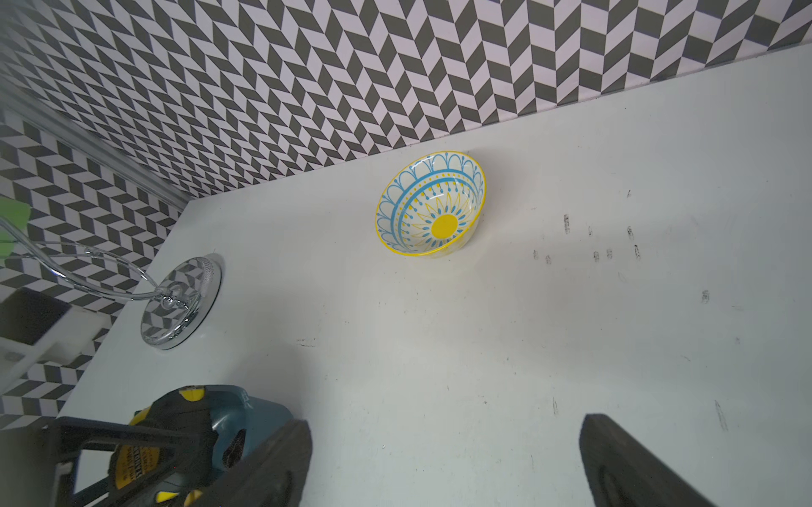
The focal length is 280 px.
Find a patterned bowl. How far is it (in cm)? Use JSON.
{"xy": [432, 199], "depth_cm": 33.6}
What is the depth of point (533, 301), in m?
0.25
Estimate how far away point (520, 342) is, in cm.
24.3
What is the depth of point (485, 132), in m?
0.39
